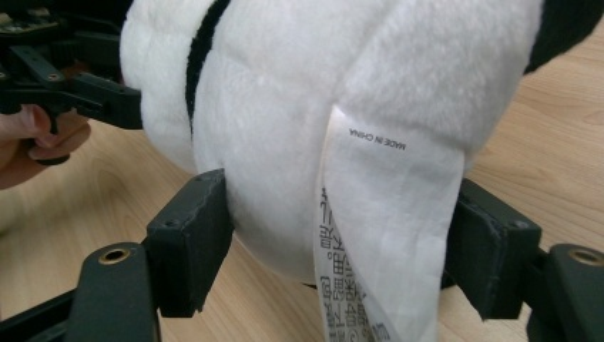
Query: Range to the point at (x=563, y=77)?
1: 10.6 cm 2: 22.8 cm 3: 49.4 cm 4: 106.7 cm
Result: 2: 22.8 cm
Query: closer one? the point at (x=257, y=272) / the point at (x=460, y=54)
1: the point at (x=257, y=272) 2: the point at (x=460, y=54)
Result: 2: the point at (x=460, y=54)
Query: Estimate the camera's range to the point at (x=358, y=154).
1: 6.8 cm 2: 3.6 cm 3: 12.8 cm 4: 24.0 cm
Result: 1: 6.8 cm
Query: Compute the depth of the point at (x=362, y=77) in camera coordinates.
1: 16.7 cm 2: 7.9 cm 3: 1.8 cm 4: 3.8 cm
Result: 2: 7.9 cm
Query: Quick sanity check: the point at (x=589, y=238) more than 40 cm out from the camera?
1: No 2: Yes
Result: 1: No
Query: Looking at this photo, what's the depth of the point at (x=549, y=114)?
1: 31.1 cm 2: 14.8 cm 3: 21.5 cm 4: 45.0 cm
Result: 3: 21.5 cm
Query: What is the true 3D distance from the point at (x=589, y=238) to the point at (x=362, y=77)?
1: 11.6 cm 2: 17.5 cm 3: 7.7 cm
Result: 2: 17.5 cm
